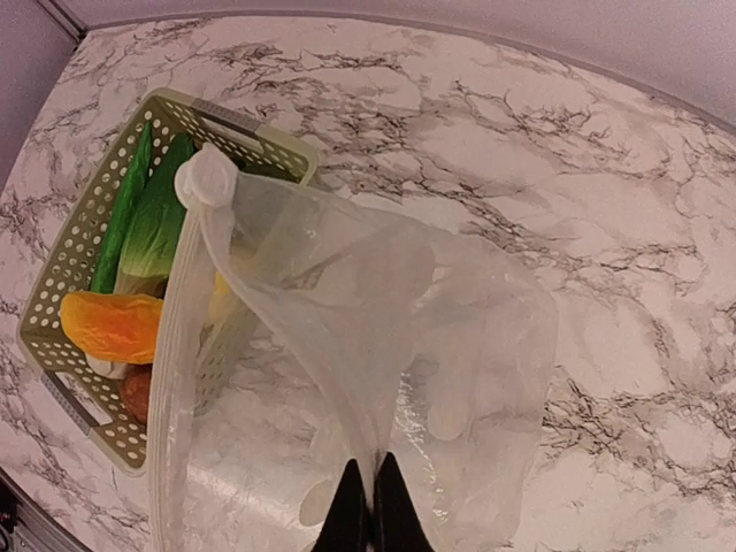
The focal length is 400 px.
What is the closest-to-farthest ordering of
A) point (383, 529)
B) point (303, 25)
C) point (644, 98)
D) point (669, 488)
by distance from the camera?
point (383, 529) → point (669, 488) → point (644, 98) → point (303, 25)

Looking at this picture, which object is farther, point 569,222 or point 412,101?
point 412,101

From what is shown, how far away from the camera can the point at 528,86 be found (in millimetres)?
361

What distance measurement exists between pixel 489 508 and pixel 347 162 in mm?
337

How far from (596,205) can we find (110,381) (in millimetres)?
503

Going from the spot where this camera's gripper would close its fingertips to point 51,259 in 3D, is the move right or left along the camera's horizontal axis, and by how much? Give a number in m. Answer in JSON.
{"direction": "left", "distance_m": 0.295}

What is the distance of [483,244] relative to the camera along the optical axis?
0.333 metres

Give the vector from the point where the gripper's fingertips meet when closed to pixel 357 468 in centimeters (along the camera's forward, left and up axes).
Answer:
(-1.0, 0.1, 0.7)

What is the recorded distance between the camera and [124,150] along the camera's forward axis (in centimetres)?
33.0

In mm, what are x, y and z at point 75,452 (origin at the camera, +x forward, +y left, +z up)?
(342, 325, -206)

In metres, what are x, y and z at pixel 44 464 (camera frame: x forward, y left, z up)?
(0.345, 0.391, -0.238)

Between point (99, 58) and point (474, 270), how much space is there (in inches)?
24.95

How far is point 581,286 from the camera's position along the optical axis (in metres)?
0.313

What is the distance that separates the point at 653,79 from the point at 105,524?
0.816m

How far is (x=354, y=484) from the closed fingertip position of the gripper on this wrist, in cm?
1.7

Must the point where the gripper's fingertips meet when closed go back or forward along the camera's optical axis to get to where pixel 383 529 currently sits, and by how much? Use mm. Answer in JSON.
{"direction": "back", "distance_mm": 31}

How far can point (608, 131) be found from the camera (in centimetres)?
33.9

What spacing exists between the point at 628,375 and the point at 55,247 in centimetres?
54.2

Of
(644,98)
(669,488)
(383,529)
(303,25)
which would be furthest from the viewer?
(303,25)

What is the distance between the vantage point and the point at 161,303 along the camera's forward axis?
291 mm

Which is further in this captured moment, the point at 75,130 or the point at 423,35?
the point at 75,130

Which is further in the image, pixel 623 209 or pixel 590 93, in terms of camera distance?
pixel 590 93

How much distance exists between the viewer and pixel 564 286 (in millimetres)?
315

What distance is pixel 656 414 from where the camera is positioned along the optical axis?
277 mm

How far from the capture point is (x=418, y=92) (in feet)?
1.229

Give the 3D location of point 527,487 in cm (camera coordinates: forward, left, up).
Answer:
(28.3, -14.4, -18.2)

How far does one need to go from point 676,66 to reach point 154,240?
0.572 metres
